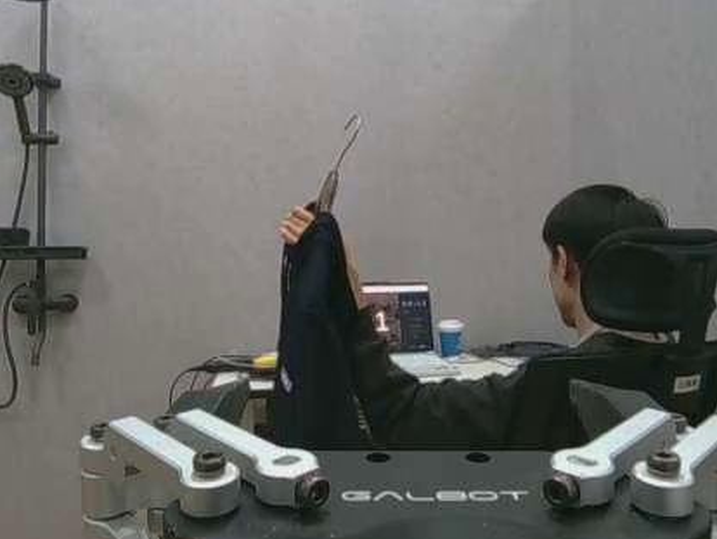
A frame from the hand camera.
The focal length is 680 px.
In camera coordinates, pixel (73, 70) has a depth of 2.18 m.
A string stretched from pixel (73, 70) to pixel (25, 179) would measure 0.38 m.
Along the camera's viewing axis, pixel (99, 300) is 2.21 m out.
